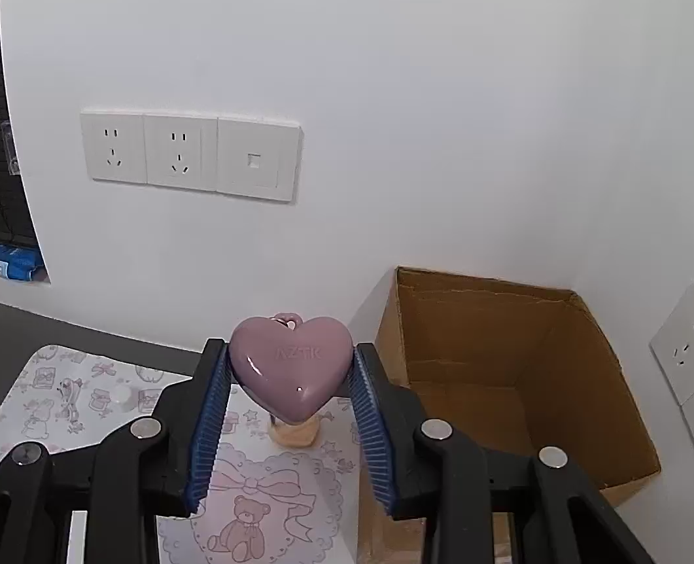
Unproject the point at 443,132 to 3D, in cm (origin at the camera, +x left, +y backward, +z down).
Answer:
(-10.0, -37.7, -14.6)

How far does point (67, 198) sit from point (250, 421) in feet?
1.270

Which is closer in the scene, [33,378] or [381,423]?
[381,423]

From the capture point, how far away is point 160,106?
0.355m

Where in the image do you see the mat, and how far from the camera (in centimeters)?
(259, 547), 38.4 centimeters

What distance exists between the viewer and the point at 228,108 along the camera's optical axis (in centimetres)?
36.0

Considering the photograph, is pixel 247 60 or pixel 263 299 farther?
pixel 263 299

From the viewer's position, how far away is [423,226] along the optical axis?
0.446m

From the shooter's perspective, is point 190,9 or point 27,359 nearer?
point 190,9

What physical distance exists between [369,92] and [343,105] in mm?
29

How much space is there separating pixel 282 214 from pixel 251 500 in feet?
1.132

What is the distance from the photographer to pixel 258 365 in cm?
10.9

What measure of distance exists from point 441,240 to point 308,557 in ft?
1.309

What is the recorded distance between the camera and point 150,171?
39.6cm

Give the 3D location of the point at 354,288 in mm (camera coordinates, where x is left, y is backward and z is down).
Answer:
(-10, -503, 8)

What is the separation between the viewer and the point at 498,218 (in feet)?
1.438

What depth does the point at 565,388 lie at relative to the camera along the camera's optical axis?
484 mm

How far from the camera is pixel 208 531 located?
0.385m

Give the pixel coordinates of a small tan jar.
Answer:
[295,430]

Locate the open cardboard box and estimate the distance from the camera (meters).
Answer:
[513,371], 0.596 meters
